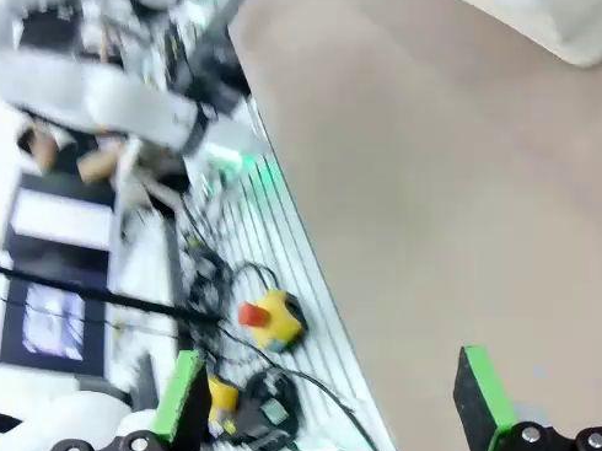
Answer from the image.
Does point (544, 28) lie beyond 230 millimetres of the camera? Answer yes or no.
Yes
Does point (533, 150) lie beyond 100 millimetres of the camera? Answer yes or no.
Yes
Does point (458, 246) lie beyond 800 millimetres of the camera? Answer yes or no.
No
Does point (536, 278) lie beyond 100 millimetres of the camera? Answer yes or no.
Yes
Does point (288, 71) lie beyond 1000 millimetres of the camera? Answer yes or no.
No
